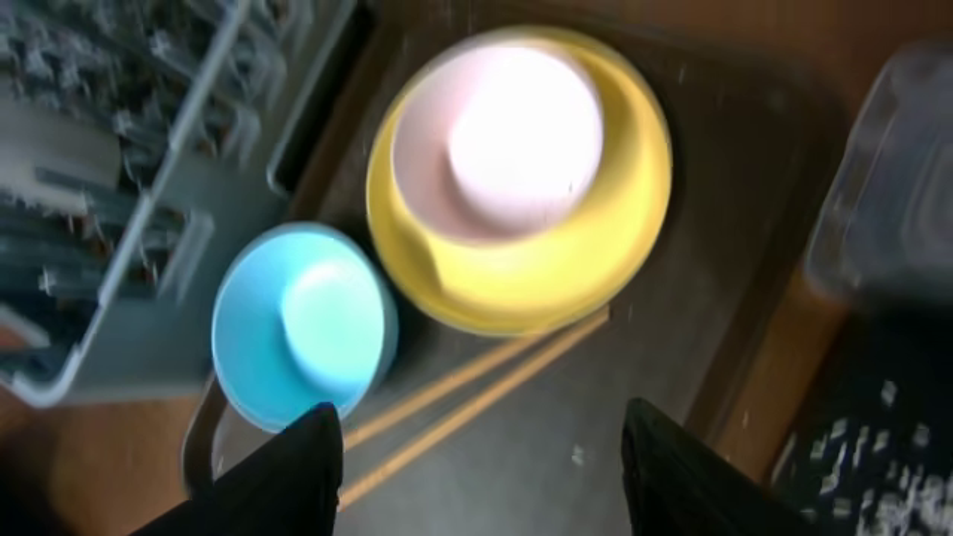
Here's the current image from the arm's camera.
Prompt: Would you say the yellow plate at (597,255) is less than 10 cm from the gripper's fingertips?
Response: no

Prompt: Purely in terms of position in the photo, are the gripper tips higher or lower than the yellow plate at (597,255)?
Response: lower

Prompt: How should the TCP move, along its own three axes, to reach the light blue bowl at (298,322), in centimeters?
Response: left 12.3 cm, then down 10.5 cm, then forward 21.7 cm

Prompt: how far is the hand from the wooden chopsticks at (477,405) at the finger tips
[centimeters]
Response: about 20.8 cm

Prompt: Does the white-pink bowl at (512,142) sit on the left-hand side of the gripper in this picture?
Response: no

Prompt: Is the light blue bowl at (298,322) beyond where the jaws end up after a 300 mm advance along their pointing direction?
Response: no

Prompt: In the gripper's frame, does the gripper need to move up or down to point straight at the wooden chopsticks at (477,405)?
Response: down

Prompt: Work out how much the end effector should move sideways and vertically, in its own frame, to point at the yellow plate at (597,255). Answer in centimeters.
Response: right 7.2 cm, then down 4.1 cm

